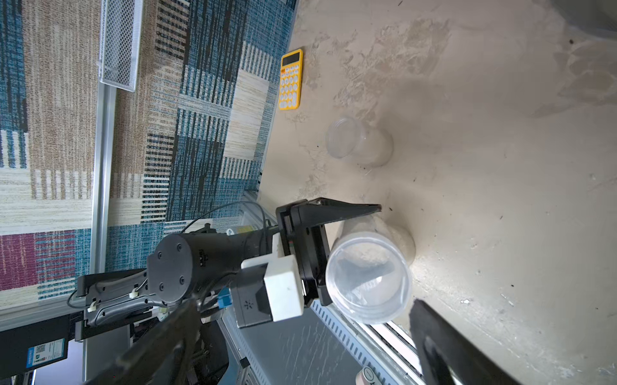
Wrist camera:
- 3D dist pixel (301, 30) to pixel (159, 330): 68 cm.
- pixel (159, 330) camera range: 7 cm.
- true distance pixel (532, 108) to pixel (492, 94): 5 cm.
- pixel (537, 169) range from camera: 27 cm.
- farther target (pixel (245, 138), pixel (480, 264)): Pixel (245, 138).
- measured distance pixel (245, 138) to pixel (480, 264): 67 cm.
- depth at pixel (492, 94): 30 cm.
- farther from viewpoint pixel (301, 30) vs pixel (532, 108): Pixel (301, 30).
